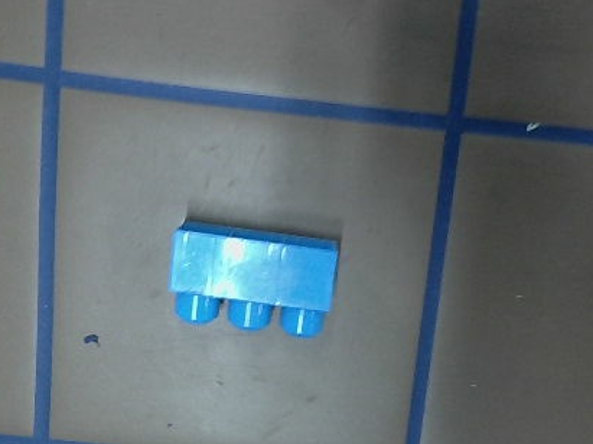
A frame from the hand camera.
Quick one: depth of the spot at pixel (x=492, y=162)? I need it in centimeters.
About 40.8 cm.

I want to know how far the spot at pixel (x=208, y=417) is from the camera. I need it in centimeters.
43.7 cm.

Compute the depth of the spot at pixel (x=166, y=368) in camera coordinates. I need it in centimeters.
Close to 43.2 cm.

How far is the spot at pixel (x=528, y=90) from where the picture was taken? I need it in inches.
Its depth is about 15.8 in.

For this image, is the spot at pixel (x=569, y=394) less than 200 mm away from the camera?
no

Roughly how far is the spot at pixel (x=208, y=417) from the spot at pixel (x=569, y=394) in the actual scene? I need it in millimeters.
The distance is about 237 mm.

